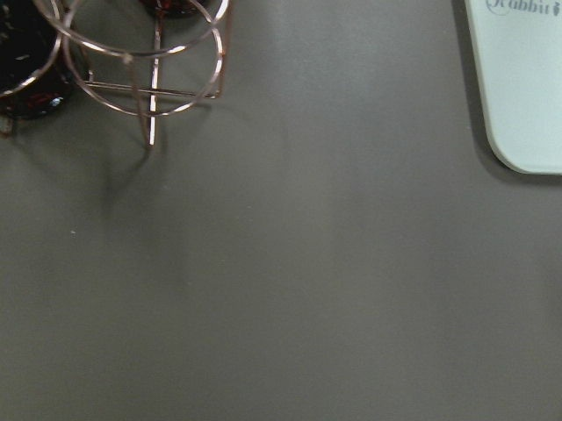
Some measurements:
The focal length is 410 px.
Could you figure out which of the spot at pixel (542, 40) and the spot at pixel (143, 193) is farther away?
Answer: The spot at pixel (542, 40)
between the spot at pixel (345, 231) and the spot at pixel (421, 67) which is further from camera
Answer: The spot at pixel (421, 67)
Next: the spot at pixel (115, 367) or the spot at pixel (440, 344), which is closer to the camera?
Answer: The spot at pixel (115, 367)
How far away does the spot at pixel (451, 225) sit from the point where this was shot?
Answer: Approx. 13.0 inches
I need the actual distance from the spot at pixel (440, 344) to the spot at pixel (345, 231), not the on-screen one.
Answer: Approx. 4.4 inches
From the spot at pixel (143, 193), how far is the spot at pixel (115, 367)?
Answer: Approx. 4.5 inches
